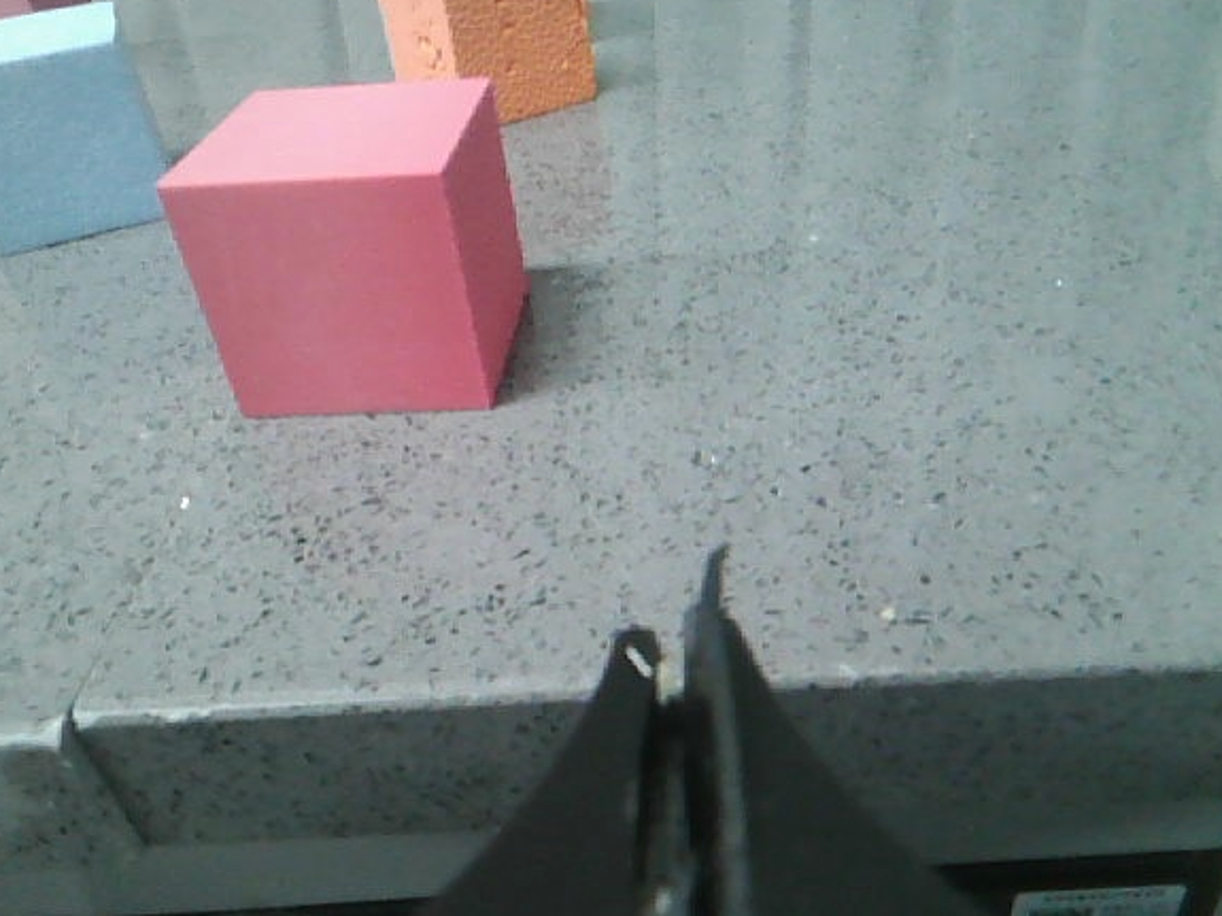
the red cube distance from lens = 23 centimeters
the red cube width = 8 centimeters
